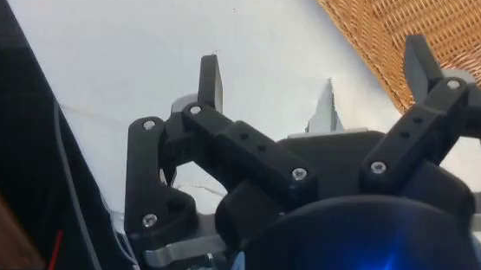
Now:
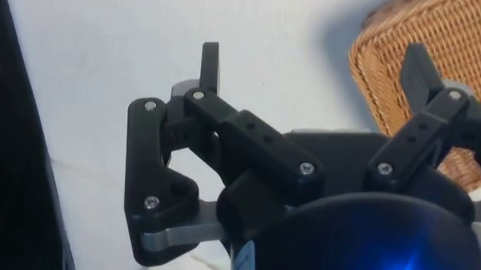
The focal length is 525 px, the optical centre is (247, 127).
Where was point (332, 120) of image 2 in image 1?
[313, 41]
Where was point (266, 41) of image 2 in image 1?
out of view
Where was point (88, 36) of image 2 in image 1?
out of view
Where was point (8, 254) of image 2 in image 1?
[66, 205]
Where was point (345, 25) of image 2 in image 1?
out of view
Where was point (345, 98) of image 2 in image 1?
[320, 15]
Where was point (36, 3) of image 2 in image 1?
out of view
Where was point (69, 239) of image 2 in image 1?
[96, 179]
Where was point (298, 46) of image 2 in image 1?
out of view
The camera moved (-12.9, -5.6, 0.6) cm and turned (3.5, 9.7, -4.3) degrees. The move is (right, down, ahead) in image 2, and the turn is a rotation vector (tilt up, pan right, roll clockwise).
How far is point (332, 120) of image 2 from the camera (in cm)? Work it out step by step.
Match in image 1: (313, 41)
Lens distortion: small
Without the rotation = (313, 41) rotated by (-3.5, -9.7, 4.3) degrees = (229, 76)
Disparity in x = 229 - 332 = -103 px
Pixels from centre = 229 - 247 = -18 px
Depth = (focal length * move right - pixels from centre * move ahead) / disparity = (525 * (-12.9) - (-18) * 0.6) / (-103) = (-6772.5 - (-10.8)) / (-103) = -6761.7 / (-103) = 65.6 cm
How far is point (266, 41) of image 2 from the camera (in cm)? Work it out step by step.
Match in image 1: out of view, so can't triangulate
Estimated depth: about 56.6 cm
